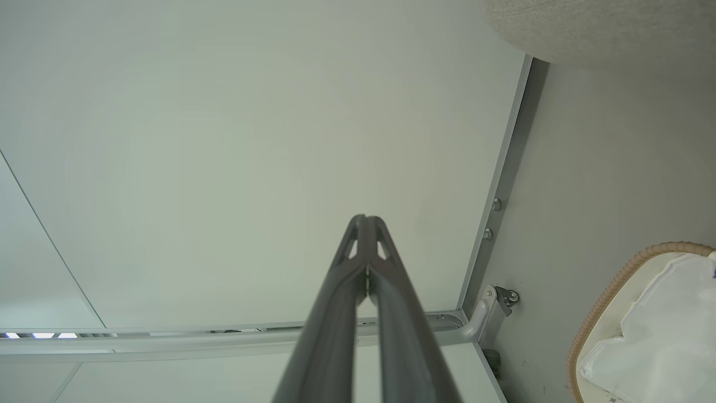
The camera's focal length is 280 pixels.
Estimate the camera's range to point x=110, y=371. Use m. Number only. 0.682
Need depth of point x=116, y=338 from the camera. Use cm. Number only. 75.9
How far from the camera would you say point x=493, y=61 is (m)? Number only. 0.576
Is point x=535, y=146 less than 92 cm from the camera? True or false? True
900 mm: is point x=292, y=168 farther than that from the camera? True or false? False
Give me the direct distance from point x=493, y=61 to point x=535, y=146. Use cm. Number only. 23.6
